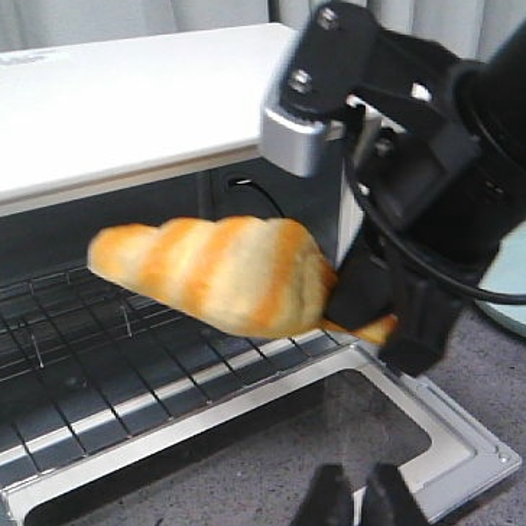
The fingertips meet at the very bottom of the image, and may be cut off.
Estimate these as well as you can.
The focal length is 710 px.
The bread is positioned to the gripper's left.
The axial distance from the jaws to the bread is 21.7 cm.
